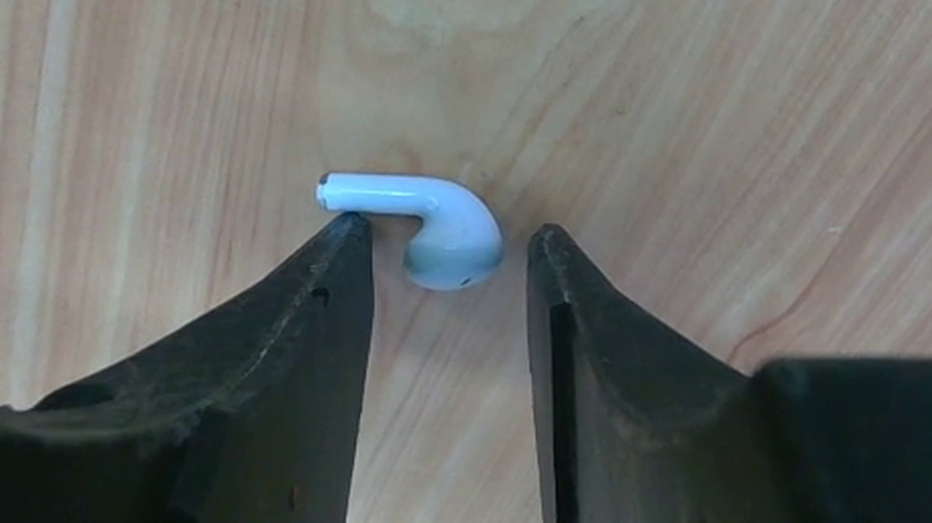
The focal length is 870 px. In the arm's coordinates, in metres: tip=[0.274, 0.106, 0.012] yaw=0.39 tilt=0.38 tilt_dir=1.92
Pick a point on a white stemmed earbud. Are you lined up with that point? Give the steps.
White stemmed earbud: pixel (449, 250)
Where the gripper would land: (446, 240)
Gap right in the image ≈ 0.000 m
Gap up in the image ≈ 0.000 m
Image right, in the arm's axes = (cos(yaw), sin(yaw)) = (cos(0.39), sin(0.39)) = (0.925, 0.380)
Image up, in the arm's axes = (-sin(yaw), cos(yaw)) = (-0.380, 0.925)
Move = gap right · image right + gap up · image up = 0.000 · (0.925, 0.380) + 0.000 · (-0.380, 0.925) = (0.000, 0.000) m
Goal = tip + move = (0.274, 0.106) + (0.000, 0.000) = (0.274, 0.106) m
Length of the move = √(0.000² + 0.000²) = 0.000 m
Lined up (within 0.02 m)? 0.000 < 0.02, so yes
